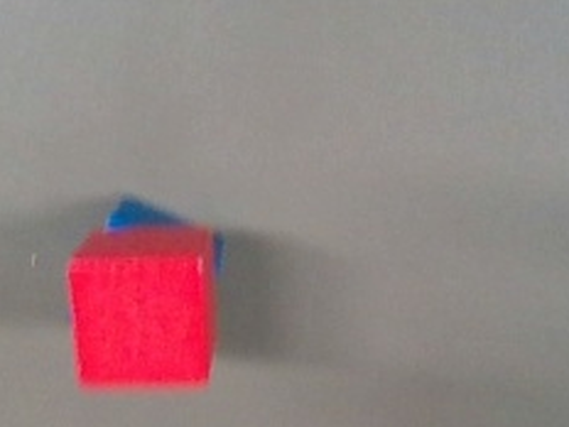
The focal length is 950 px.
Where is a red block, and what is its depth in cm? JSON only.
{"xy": [141, 320], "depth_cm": 34.5}
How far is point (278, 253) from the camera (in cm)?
43.7
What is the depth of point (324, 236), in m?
0.43
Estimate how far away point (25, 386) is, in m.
0.46
